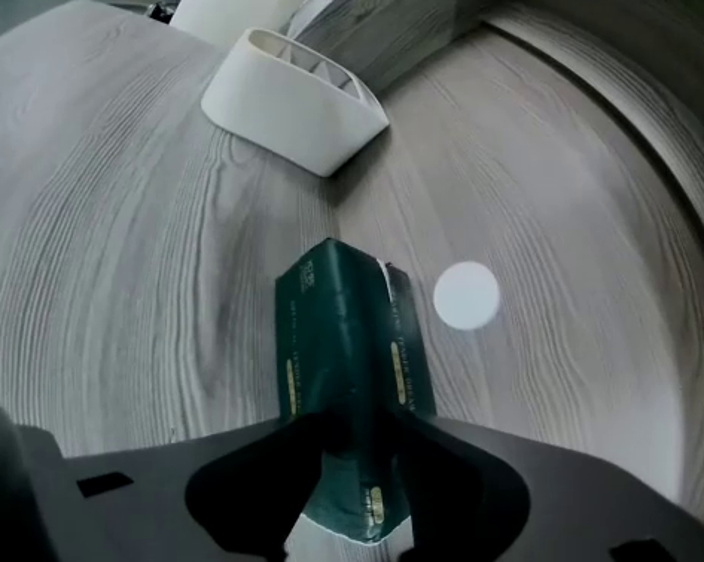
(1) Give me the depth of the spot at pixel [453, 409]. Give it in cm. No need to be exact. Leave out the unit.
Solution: 13
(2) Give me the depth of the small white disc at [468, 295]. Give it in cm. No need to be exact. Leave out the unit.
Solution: 14
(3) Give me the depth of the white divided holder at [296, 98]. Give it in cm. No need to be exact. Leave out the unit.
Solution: 18
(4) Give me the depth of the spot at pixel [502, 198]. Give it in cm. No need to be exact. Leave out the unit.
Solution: 14
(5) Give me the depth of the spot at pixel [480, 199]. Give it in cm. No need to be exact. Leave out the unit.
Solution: 15
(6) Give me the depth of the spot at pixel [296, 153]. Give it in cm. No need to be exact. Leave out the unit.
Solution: 23
